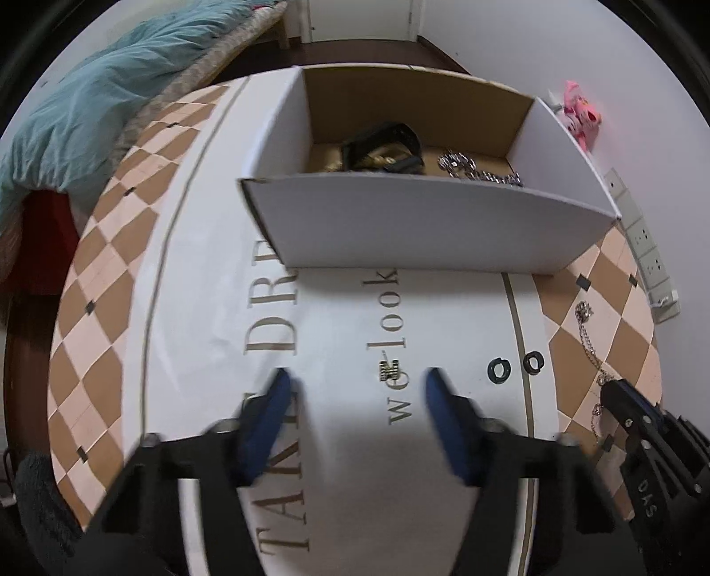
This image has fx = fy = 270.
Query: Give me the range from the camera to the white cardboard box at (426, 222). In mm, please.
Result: Close to 108 millimetres.
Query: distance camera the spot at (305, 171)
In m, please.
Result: That's 0.171 metres.
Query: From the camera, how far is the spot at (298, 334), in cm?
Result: About 13.7 centimetres.
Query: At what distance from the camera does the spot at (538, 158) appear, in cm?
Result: Close to 14.6 centimetres.
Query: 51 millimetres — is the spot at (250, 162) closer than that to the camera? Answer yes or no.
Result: No
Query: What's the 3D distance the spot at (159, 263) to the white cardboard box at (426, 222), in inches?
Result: Estimated: 6.8 inches.
